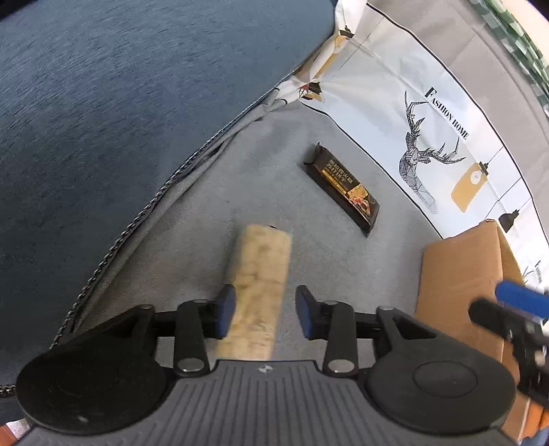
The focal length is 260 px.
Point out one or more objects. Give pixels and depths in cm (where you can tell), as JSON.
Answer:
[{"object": "grey sofa seat", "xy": [309, 257], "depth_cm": 24.5}, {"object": "beige snack bar", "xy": [264, 271]}, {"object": "dark chocolate bar", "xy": [343, 185], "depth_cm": 28.5}, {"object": "open cardboard box", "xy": [460, 274], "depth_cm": 25.4}]

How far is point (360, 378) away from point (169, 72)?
13.2cm

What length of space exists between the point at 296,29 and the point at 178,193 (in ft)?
0.666

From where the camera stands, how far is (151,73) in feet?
0.269

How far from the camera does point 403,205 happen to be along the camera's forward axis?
1.177ft

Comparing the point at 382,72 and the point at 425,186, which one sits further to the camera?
the point at 425,186

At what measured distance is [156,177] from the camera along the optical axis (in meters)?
0.141

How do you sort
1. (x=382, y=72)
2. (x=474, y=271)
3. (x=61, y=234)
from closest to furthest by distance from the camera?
1. (x=61, y=234)
2. (x=474, y=271)
3. (x=382, y=72)

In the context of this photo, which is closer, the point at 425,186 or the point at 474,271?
the point at 474,271

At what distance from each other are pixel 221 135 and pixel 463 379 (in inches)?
9.86

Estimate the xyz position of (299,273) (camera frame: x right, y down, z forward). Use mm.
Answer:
(29, 40, 233)

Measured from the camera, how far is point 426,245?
1.163ft

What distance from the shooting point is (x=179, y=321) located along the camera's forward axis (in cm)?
8.3

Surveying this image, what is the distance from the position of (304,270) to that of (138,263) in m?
0.147

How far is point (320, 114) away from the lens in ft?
1.159

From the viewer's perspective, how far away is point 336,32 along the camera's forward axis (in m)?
0.283

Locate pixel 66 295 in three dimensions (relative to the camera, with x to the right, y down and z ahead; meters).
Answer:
(-0.103, 0.033, 0.097)

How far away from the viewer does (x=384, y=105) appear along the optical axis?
401 mm
